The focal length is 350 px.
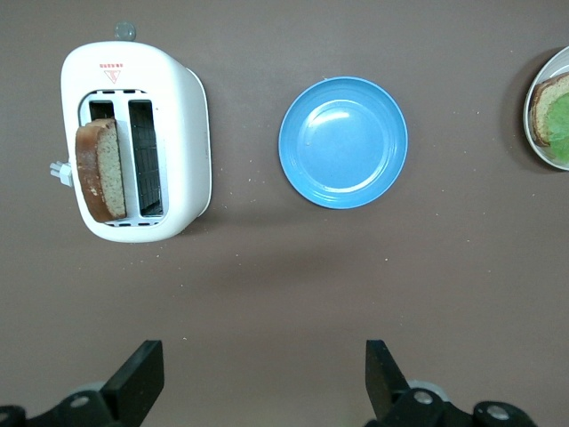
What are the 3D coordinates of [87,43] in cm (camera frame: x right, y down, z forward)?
(-29.2, -25.4, 49.7)

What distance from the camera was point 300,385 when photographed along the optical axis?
640 mm

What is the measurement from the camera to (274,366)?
2.062 feet

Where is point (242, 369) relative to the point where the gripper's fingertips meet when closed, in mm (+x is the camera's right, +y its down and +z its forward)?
(-72, 216, 462)

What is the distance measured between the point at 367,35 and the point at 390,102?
0.109m

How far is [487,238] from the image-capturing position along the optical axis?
59.9 cm

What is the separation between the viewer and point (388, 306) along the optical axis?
61.6cm

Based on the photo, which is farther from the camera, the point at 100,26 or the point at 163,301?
the point at 163,301

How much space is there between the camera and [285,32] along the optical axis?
1.671 ft

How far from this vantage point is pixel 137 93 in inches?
14.53

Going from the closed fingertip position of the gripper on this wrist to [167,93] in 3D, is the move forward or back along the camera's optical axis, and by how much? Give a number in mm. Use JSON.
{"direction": "forward", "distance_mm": 206}

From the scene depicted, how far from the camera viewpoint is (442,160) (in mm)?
565

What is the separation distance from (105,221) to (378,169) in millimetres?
395

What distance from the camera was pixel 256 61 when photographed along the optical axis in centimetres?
51.6

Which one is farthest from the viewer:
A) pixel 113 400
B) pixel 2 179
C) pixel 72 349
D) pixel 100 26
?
pixel 72 349

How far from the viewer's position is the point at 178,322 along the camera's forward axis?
23.62 inches

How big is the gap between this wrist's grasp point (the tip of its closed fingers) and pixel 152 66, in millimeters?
326

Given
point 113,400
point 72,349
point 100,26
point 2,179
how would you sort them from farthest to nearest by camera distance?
point 72,349
point 2,179
point 100,26
point 113,400

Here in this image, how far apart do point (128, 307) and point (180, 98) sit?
38.6cm

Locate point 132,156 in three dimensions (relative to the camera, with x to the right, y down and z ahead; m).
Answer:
(-0.175, -0.069, 0.386)

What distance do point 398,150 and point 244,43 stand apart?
0.933ft

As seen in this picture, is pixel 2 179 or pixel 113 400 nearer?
pixel 113 400

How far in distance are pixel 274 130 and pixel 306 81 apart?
88mm

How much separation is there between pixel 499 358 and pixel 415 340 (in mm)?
174

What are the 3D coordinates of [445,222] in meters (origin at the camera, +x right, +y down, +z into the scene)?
(0.271, 0.009, 0.589)

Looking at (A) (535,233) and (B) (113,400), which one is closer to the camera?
(B) (113,400)

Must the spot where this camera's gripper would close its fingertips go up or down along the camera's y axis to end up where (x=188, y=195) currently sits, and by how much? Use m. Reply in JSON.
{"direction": "up", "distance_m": 0.088}
